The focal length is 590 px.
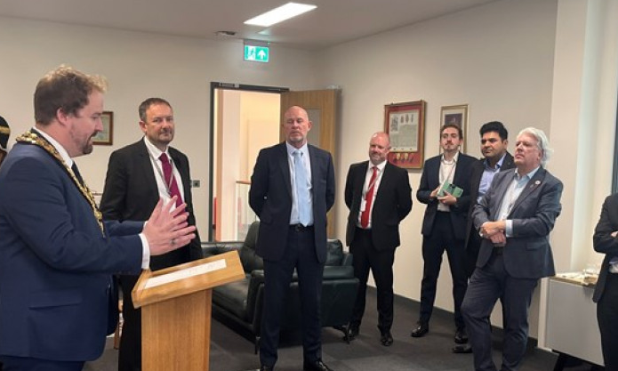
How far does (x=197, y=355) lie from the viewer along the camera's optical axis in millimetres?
1816

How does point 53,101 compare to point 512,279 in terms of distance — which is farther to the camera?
point 512,279

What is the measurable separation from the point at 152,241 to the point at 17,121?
556 cm

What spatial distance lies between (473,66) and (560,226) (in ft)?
6.06

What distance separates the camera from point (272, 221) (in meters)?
3.70

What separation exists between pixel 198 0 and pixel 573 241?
3.85 meters

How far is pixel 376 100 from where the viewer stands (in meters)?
6.92

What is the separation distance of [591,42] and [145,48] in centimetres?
494

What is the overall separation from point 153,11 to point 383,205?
316cm

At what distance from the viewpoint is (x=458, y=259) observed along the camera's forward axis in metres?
4.83

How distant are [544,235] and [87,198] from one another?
2638mm

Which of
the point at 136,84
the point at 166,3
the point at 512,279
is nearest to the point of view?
the point at 512,279

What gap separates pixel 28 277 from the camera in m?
1.66

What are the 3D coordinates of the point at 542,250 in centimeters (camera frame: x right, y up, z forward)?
(140, -39, 354)

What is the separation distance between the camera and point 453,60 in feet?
19.1

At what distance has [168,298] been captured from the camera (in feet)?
5.51

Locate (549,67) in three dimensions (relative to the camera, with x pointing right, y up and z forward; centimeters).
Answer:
(197, 96, 482)

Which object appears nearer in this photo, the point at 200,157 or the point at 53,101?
the point at 53,101

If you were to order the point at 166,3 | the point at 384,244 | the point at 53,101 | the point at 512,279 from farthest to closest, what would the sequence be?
the point at 166,3 → the point at 384,244 → the point at 512,279 → the point at 53,101

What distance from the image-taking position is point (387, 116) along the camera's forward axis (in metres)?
6.69

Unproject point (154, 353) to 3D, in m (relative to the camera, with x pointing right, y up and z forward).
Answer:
(-0.46, -0.50, 1.76)

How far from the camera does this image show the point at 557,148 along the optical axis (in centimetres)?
451

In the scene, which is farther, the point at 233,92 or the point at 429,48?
the point at 233,92
